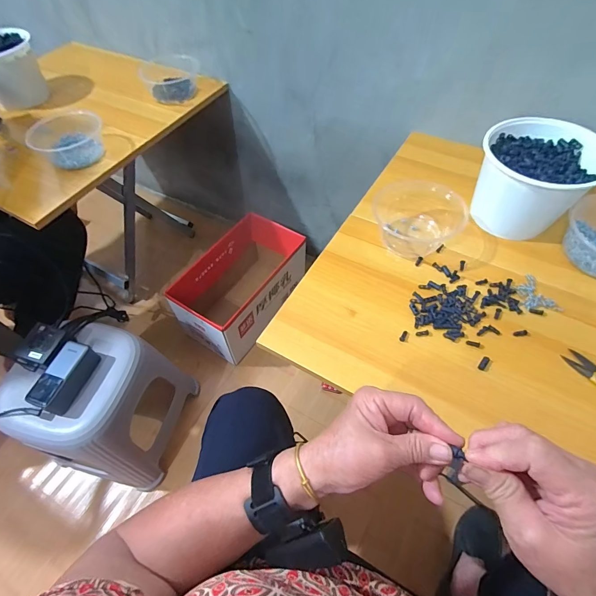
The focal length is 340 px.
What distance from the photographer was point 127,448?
2.156 ft

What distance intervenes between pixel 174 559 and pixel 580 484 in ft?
0.911

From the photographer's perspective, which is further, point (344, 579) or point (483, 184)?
point (483, 184)

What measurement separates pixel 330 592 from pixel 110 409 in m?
0.515

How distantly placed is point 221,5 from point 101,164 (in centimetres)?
41.2

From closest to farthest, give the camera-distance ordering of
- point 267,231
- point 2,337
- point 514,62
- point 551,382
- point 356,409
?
point 356,409 → point 551,382 → point 514,62 → point 2,337 → point 267,231

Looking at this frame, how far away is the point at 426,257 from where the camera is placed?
52.8 centimetres

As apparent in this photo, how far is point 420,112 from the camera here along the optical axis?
70.8 centimetres

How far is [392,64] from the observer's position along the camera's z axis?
682mm

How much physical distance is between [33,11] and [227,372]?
115.2cm

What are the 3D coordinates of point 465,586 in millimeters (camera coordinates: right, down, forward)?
(302, 520, 571)

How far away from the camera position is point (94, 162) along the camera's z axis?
707 millimetres

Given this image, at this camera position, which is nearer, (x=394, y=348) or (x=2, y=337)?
(x=394, y=348)

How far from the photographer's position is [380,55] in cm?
68.4

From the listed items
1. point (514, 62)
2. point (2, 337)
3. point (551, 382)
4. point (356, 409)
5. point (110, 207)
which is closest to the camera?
point (356, 409)

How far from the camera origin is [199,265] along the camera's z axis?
0.925 m

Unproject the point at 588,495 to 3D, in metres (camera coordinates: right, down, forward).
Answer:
(0.155, 0.106, 0.177)

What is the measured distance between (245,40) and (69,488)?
3.578ft

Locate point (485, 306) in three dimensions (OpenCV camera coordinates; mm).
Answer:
(256, 16, 475)

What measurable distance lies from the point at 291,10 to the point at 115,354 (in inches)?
29.18

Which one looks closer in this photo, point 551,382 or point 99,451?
point 551,382

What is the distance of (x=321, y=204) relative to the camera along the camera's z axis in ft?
3.198

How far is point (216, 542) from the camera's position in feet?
0.822
